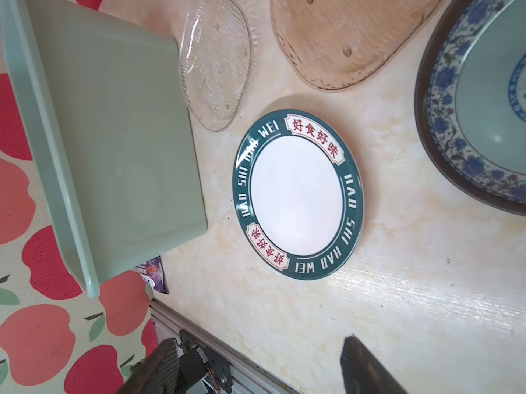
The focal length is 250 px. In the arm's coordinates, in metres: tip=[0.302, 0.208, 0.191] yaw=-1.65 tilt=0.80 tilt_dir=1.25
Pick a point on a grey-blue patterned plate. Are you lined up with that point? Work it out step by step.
Grey-blue patterned plate: at (511, 106)
Going straight down, the gripper lands at: (402, 225)
Error right in the picture ≈ 0.050 m
Error up in the picture ≈ 0.089 m
Picture right, in the arm's axes = (cos(yaw), sin(yaw)) = (cos(-1.65), sin(-1.65)) = (-0.079, -0.997)
Picture up, in the arm's axes = (-sin(yaw), cos(yaw)) = (0.997, -0.079)
Move = error right × picture right + error up × picture up = 0.050 × (-0.079, -0.997) + 0.089 × (0.997, -0.079) = (0.085, -0.057) m
Goal = tip + move = (0.302, 0.208) + (0.085, -0.057) = (0.387, 0.151) m
Length of the move = √(0.085² + (-0.057)²) = 0.102 m
Lined up (within 0.02 m)? 0.102 ≥ 0.02, so no
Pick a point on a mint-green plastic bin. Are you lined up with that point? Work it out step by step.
Mint-green plastic bin: at (94, 71)
Going straight down, the gripper lands at: (402, 225)
Error right in the picture ≈ -0.323 m
Error up in the picture ≈ 0.141 m
Picture right, in the arm's axes = (cos(yaw), sin(yaw)) = (cos(-1.65), sin(-1.65)) = (-0.079, -0.997)
Picture up, in the arm's axes = (-sin(yaw), cos(yaw)) = (0.997, -0.079)
Move = error right × picture right + error up × picture up = -0.323 × (-0.079, -0.997) + 0.141 × (0.997, -0.079) = (0.166, 0.311) m
Goal = tip + move = (0.302, 0.208) + (0.166, 0.311) = (0.468, 0.519) m
Length of the move = √(0.166² + 0.311²) = 0.353 m
Lined up (within 0.02 m)? 0.353 ≥ 0.02, so no
